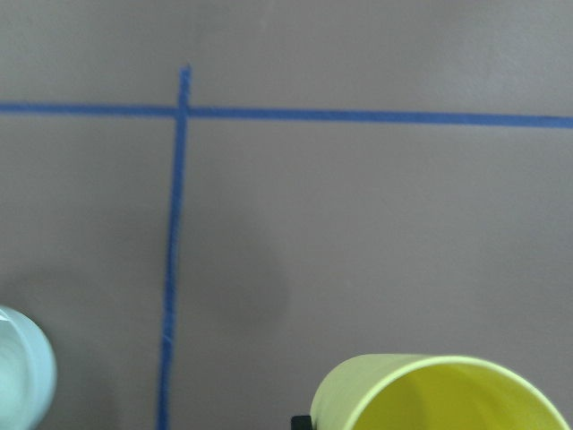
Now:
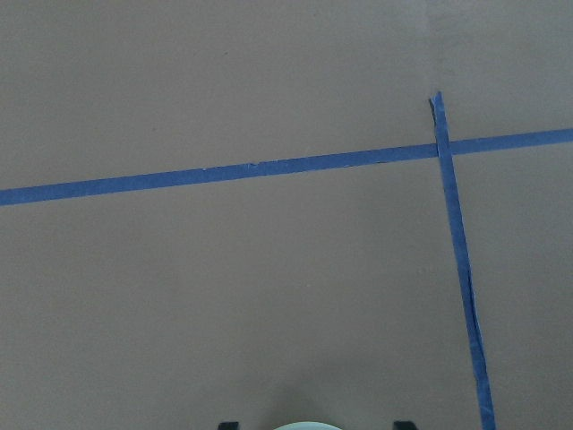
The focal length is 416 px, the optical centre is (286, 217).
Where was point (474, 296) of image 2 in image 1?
[176, 237]
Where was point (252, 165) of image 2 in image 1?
[25, 104]
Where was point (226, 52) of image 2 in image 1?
[29, 20]
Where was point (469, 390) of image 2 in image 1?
[152, 315]
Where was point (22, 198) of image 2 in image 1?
out of view
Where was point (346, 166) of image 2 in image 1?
[97, 114]
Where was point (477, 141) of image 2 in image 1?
[213, 108]
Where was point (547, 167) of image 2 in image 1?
[272, 138]
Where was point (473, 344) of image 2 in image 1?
[165, 277]
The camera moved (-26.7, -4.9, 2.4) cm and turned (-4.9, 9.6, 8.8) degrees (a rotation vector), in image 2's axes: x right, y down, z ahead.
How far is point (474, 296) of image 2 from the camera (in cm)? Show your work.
In image 1: (176, 237)
Lens distortion: small
Without the rotation = (176, 237) rotated by (4.9, -9.6, -8.8) degrees = (100, 225)
Shift in x = 100 - 474 = -374 px
Pixels from centre = 100 - 286 = -186 px
Depth = (focal length × move right - pixels from centre × move ahead) / shift = (416 × (-26.7) - (-186) × 2.4) / (-374) = (-11107.2 - (-446.4)) / (-374) = -10660.8 / (-374) = 28.5 cm
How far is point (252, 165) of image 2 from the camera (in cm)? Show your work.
In image 1: (25, 104)
Lens distortion: small
Without the rotation = (25, 104) rotated by (4.9, -9.6, -8.8) degrees = (-114, 101)
Shift in x = -114 - 252 = -366 px
Pixels from centre = -114 - 286 = -400 px
Depth = (focal length × move right - pixels from centre × move ahead) / shift = (416 × (-26.7) - (-400) × 2.4) / (-366) = (-11107.2 - (-960)) / (-366) = -10147.2 / (-366) = 27.7 cm
